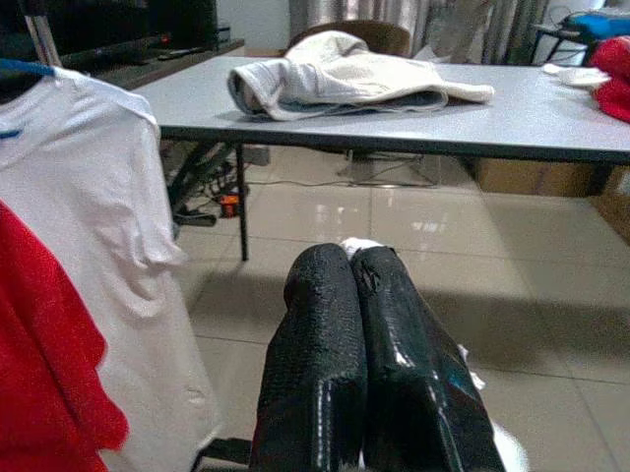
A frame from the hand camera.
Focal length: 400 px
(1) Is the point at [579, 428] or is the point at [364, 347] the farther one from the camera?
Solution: the point at [579, 428]
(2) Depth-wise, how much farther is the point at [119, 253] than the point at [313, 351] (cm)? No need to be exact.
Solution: 42 cm
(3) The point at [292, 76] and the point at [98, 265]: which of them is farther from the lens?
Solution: the point at [292, 76]
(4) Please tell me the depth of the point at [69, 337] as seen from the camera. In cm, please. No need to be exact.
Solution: 35 cm
